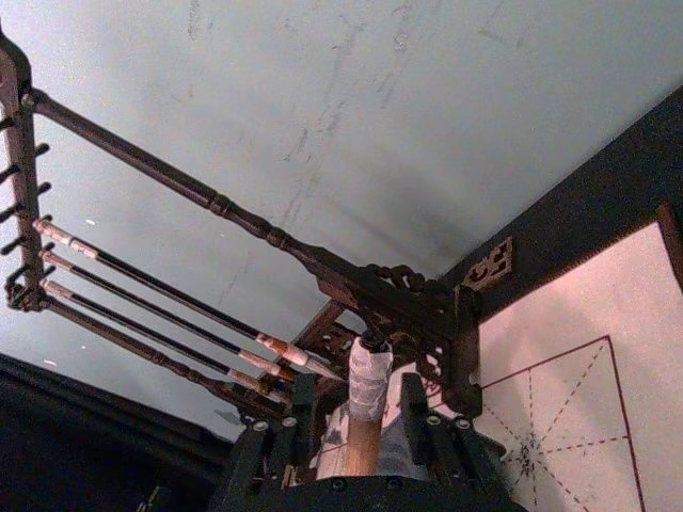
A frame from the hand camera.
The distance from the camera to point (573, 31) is 0.24 m.
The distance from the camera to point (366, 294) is 0.28 m.
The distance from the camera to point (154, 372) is 0.82 m.
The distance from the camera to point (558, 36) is 0.25 m.
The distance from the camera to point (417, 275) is 0.31 m.
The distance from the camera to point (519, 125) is 0.29 m.
